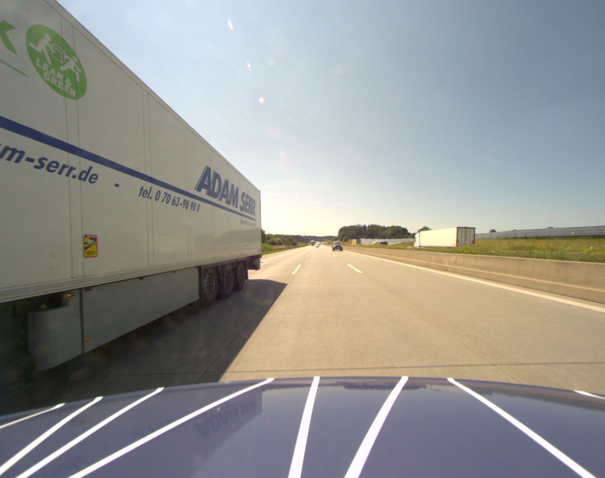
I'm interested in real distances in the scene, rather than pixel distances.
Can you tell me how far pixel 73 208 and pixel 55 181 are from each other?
294 millimetres

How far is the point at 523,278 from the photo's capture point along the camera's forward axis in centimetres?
778

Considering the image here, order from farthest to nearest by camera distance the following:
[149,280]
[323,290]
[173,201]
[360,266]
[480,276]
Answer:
[360,266] → [480,276] → [323,290] → [173,201] → [149,280]

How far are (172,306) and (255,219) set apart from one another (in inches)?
262

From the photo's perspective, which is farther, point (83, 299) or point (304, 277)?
point (304, 277)

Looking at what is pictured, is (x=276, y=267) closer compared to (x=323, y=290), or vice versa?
(x=323, y=290)

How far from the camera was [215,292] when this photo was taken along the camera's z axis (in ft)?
22.3

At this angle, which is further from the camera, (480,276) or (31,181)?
(480,276)

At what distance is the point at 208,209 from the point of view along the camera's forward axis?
6260 mm

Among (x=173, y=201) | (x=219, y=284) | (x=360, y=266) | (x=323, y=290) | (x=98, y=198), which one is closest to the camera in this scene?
(x=98, y=198)

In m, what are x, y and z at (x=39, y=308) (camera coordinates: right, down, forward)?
(-2.39, 0.64, 2.50)

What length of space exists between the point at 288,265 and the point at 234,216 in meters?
11.9

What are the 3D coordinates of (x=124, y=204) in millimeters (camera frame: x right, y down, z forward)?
(-2359, -454, 3631)

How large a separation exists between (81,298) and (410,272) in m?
13.3

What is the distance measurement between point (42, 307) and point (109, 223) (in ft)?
3.81

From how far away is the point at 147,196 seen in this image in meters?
4.09

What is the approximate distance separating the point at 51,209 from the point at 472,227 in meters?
40.0

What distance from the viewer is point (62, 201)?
9.10ft

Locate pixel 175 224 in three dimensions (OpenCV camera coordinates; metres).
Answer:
(-2.27, -0.24, 4.81)

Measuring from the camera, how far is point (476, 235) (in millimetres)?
33777

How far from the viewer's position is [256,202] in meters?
11.4

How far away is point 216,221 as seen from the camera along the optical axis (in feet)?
22.0

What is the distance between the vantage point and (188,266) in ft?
17.2
